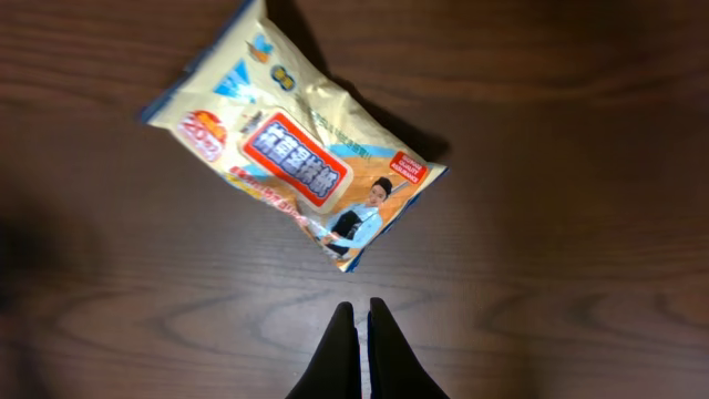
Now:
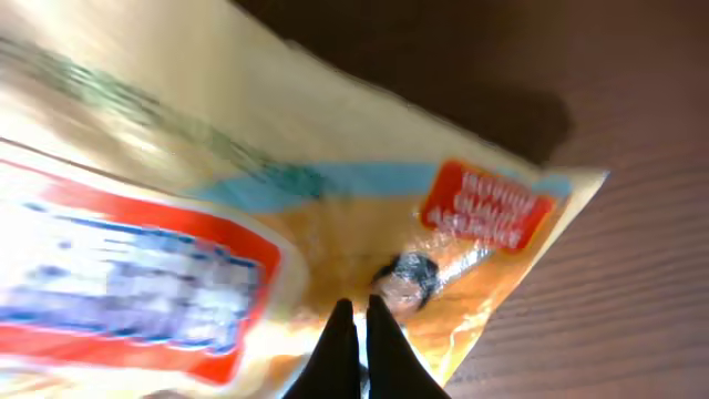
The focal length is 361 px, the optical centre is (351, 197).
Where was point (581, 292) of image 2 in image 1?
[457, 239]
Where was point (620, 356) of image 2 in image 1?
[470, 271]
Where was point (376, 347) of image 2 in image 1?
on the gripper
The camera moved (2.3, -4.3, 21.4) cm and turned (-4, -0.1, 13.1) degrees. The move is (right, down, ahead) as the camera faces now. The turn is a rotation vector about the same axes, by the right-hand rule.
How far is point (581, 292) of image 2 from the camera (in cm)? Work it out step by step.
Match in image 1: (457, 239)
Lens distortion: small
With the camera's turn undone = (457, 239) rotated by (4, 0.1, -13.1) degrees = (461, 189)
Parallax in x = 461 - 581 = -120 px
Pixels from centre = 461 - 351 = 110 px
Depth = (focal length × move right - pixels from centre × move ahead) / parallax = (361 × 2.3 - 110 × 21.4) / (-120) = (830.3 - 2354) / (-120) = -1523.7 / (-120) = 12.7 cm
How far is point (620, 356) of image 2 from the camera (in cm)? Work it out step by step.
Match in image 1: (470, 271)
Lens distortion: small
With the camera's turn undone = (470, 271) rotated by (4, 0.1, -13.1) degrees = (480, 217)
Parallax in x = 480 - 620 = -140 px
Pixels from centre = 480 - 351 = 129 px
Depth = (focal length × move right - pixels from centre × move ahead) / parallax = (361 × 2.3 - 129 × 21.4) / (-140) = (830.3 - 2760.6) / (-140) = -1930.3 / (-140) = 13.8 cm
